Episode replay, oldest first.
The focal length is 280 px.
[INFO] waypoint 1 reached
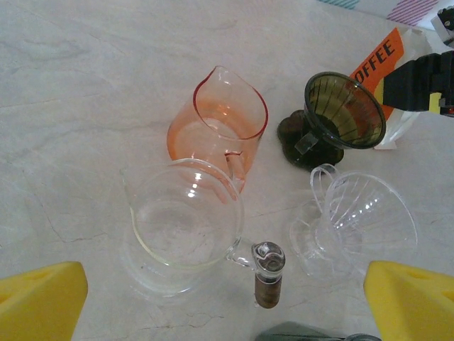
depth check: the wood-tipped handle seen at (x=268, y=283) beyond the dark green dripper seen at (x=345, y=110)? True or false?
False.

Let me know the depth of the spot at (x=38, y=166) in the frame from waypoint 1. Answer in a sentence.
The spot at (x=38, y=166) in the frame from waypoint 1 appears at a camera distance of 10.7 inches.

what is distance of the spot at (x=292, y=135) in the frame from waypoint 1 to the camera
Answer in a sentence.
The estimated depth of the spot at (x=292, y=135) in the frame from waypoint 1 from the camera is 14.0 inches.

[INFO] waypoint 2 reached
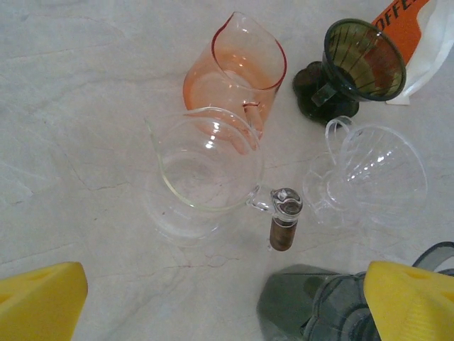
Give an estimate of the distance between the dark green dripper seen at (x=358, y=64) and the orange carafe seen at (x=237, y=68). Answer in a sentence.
From the dark green dripper seen at (x=358, y=64) to the orange carafe seen at (x=237, y=68) it is 6.0 inches.

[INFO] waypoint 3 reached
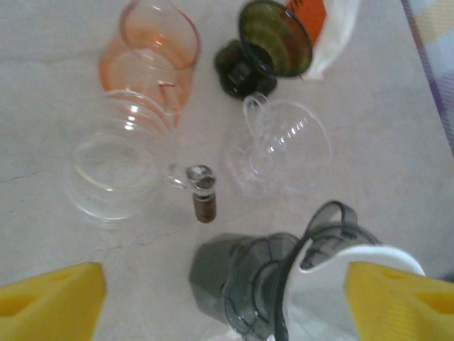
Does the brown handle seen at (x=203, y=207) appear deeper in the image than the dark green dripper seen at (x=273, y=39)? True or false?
False.

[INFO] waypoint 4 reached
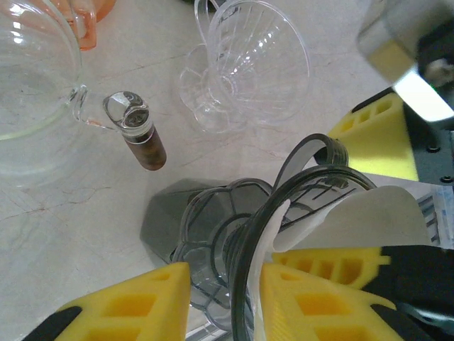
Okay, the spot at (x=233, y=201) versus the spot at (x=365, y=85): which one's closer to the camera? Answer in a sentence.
The nearer to the camera, of the spot at (x=233, y=201) and the spot at (x=365, y=85), is the spot at (x=233, y=201).

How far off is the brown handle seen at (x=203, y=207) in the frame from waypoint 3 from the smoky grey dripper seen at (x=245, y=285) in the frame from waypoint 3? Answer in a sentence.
Measured point to point, the smoky grey dripper seen at (x=245, y=285) in the frame from waypoint 3 and the brown handle seen at (x=203, y=207) in the frame from waypoint 3 are 2.9 inches apart.

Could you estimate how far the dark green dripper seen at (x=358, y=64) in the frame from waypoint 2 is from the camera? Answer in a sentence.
In camera coordinates, the dark green dripper seen at (x=358, y=64) in the frame from waypoint 2 has a depth of 13.6 inches.

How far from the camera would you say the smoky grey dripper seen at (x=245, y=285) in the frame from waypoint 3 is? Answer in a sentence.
The distance from the camera to the smoky grey dripper seen at (x=245, y=285) in the frame from waypoint 3 is 8.6 inches.

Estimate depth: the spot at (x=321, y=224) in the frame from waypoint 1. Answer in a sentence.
The camera is separated from the spot at (x=321, y=224) in the frame from waypoint 1 by 13.2 inches.

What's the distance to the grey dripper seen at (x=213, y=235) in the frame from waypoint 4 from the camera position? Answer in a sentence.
The estimated depth of the grey dripper seen at (x=213, y=235) in the frame from waypoint 4 from the camera is 6.7 inches.

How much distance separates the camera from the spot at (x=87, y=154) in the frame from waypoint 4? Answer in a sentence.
The spot at (x=87, y=154) in the frame from waypoint 4 is at a depth of 9.0 inches.

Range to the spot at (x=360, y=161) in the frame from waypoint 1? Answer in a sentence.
The spot at (x=360, y=161) in the frame from waypoint 1 is at a depth of 15.8 inches.

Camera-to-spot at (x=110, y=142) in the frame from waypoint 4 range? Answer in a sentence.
Measured from the camera, the spot at (x=110, y=142) in the frame from waypoint 4 is 9.4 inches away.

